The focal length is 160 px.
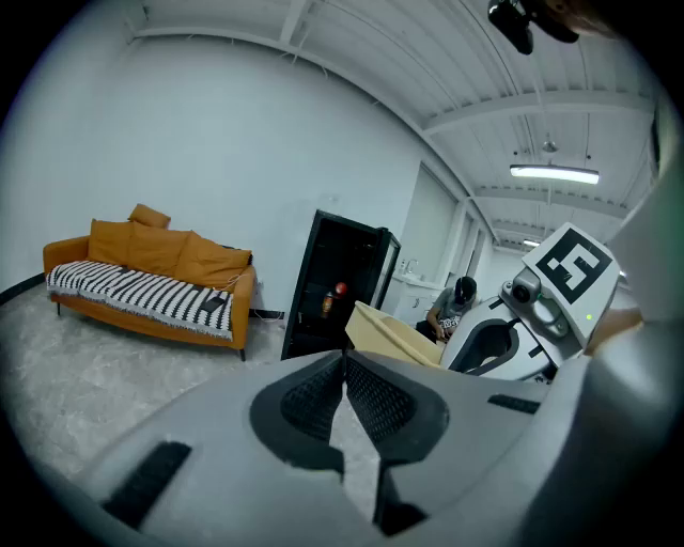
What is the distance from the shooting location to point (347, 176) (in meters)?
1.485

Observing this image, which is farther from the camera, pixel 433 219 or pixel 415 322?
pixel 433 219

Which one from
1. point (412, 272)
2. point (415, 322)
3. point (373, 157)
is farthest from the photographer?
point (412, 272)

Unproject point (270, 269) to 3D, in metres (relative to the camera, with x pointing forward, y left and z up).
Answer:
(1.399, 0.649, 0.030)

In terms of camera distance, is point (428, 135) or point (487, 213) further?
point (487, 213)

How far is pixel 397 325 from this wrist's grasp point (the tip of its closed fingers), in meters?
0.182

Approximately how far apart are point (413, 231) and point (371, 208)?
0.985 metres

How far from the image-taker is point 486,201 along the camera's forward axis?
269.5 centimetres

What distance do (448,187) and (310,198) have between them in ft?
8.639

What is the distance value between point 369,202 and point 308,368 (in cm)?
183.0

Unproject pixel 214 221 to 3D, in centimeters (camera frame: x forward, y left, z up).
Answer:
(107.9, 103.9, 41.8)

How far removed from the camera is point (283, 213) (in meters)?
1.317

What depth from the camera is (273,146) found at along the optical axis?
1.104 meters

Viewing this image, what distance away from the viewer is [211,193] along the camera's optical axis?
100.3 centimetres

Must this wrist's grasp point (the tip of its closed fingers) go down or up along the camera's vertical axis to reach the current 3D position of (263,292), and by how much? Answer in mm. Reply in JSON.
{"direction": "down", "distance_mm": 127}

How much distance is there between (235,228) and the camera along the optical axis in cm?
117.3

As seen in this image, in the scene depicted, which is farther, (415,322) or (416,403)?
(415,322)

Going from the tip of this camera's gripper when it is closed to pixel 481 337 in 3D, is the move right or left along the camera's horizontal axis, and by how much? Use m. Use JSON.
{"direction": "right", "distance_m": 0.133}

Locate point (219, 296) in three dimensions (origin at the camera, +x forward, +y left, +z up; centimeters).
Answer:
(89.5, 79.4, -15.2)

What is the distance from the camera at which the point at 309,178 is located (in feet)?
4.361

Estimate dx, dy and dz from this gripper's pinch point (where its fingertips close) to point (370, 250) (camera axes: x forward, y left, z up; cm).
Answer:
(75.6, -14.5, 17.6)

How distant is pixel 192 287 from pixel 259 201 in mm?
837

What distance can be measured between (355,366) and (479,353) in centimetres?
14.5

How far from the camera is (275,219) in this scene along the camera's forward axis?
4.267 ft

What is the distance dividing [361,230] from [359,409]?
2.582 ft

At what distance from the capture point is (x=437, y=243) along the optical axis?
2.746 meters

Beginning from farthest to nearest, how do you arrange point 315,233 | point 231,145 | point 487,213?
point 487,213, point 231,145, point 315,233
